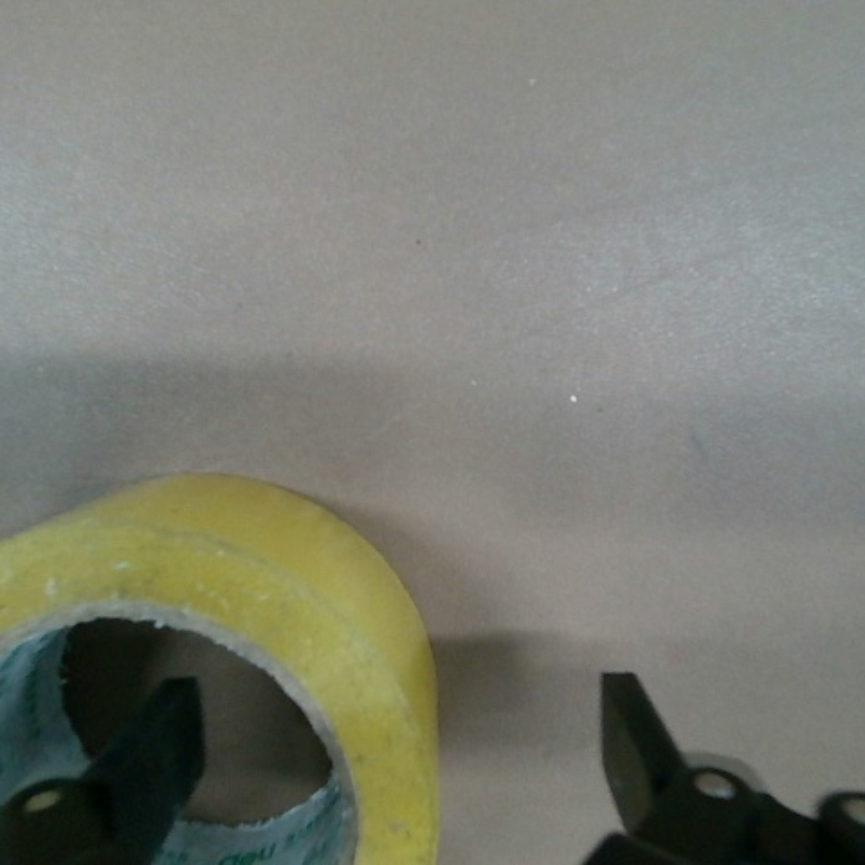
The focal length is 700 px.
Along the gripper's own axes, the tape at (x=233, y=559) is offset from the fingertips by 2.7 cm left, 4.3 cm up and 3.7 cm back.
